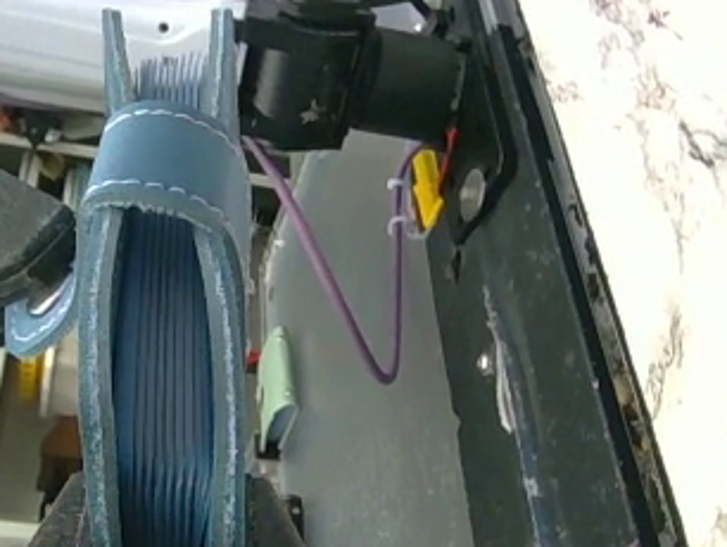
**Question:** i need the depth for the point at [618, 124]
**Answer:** 0.428 meters.

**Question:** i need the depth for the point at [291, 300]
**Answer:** 0.989 meters.

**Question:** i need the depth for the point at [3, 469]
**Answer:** 2.277 meters.

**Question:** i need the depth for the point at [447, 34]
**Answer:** 0.624 meters.

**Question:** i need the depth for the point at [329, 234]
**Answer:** 0.887 meters.

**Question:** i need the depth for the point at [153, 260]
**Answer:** 0.113 meters.

